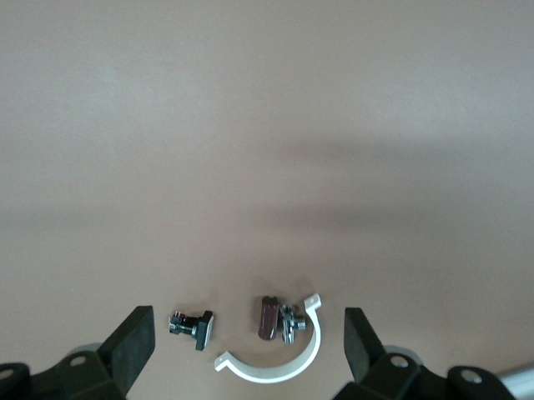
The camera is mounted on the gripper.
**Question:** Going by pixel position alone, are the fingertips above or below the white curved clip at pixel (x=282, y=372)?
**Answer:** above

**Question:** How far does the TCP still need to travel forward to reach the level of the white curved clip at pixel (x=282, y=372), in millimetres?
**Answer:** 340 millimetres

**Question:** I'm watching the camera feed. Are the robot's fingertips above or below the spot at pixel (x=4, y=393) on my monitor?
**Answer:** above

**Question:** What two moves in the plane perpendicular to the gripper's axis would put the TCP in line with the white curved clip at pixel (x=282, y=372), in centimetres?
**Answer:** 3 centimetres to the right / 24 centimetres down

